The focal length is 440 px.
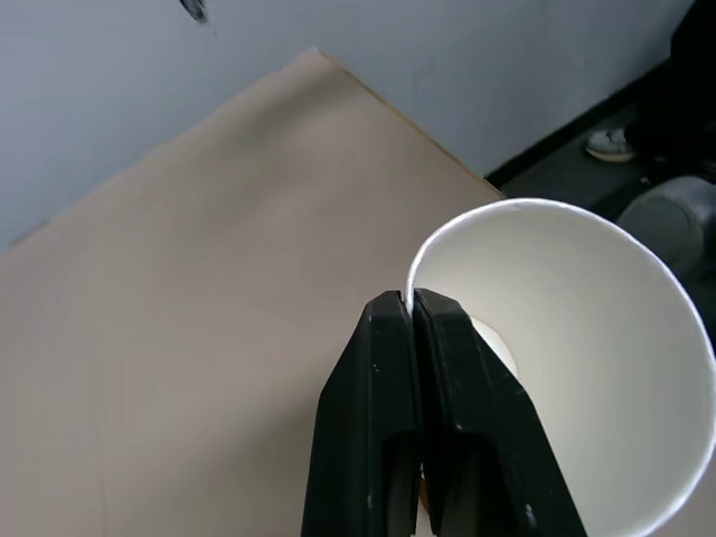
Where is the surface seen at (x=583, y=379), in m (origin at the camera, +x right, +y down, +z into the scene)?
(0.062, 0.030, 0.121)

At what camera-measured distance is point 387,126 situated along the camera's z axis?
17.38 inches

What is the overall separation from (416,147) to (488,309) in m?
0.300

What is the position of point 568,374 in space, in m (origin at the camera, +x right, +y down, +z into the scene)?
(0.061, 0.030, 0.127)

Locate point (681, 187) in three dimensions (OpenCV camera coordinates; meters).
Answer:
(0.298, -0.077, 0.400)

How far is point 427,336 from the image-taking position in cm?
7.3

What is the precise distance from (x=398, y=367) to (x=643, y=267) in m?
0.071

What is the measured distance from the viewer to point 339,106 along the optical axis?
0.484 metres

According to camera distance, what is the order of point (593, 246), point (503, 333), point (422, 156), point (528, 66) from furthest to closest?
point (528, 66) > point (422, 156) > point (503, 333) > point (593, 246)

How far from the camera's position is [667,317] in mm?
98

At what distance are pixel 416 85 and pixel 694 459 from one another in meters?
0.883

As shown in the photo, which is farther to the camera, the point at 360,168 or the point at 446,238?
the point at 360,168

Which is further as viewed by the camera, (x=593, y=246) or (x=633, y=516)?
(x=593, y=246)

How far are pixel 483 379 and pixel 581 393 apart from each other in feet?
0.243

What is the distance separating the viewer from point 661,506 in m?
0.080

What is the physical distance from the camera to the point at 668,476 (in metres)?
0.084

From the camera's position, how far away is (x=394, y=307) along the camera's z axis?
0.267ft

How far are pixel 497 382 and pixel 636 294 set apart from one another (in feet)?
0.203

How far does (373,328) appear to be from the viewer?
2.90 inches

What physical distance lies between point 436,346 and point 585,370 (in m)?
0.073

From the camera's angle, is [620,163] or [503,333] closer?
[503,333]

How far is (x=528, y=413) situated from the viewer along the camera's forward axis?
61 mm

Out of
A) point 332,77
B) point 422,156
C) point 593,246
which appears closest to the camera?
point 593,246
